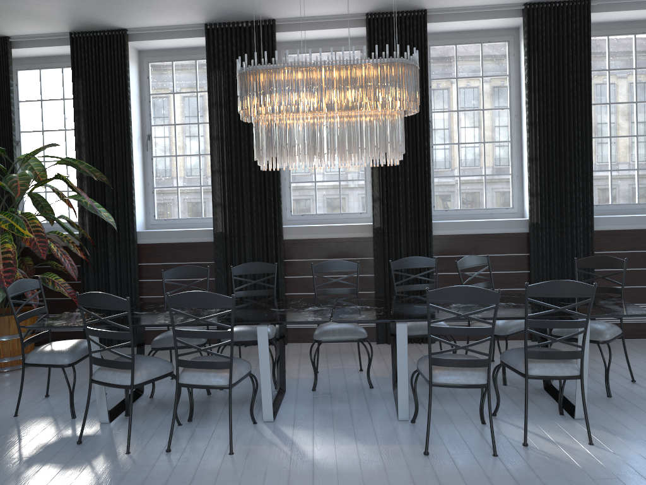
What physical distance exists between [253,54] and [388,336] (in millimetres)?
3147

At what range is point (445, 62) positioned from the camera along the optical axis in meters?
5.93

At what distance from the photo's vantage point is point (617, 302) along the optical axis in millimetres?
3768

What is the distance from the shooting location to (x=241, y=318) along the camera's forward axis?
367 cm

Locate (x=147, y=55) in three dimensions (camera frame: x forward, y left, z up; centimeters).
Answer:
(619, 195, 182)

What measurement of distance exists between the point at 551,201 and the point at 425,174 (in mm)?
1242

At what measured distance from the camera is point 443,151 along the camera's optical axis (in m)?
5.96

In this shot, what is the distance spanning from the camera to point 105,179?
5.52 metres

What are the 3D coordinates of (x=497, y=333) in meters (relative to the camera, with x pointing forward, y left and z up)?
(4.31, -1.34, -0.88)

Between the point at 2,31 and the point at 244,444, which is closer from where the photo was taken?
the point at 244,444

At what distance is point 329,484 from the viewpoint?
285 centimetres

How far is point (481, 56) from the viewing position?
19.3 ft

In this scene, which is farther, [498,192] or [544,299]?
[498,192]

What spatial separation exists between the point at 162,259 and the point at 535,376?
3.97m

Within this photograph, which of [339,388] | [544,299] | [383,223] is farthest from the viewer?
[383,223]

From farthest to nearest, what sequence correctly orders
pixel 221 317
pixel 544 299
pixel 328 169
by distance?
pixel 328 169, pixel 544 299, pixel 221 317

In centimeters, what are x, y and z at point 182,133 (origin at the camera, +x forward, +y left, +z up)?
(620, 156, 96)

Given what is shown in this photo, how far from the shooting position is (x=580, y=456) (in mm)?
3054

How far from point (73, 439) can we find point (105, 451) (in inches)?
13.5

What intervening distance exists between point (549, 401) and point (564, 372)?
2.57 ft

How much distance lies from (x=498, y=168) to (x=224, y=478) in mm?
4249

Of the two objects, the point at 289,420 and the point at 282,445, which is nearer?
the point at 282,445

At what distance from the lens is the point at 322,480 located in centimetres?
289
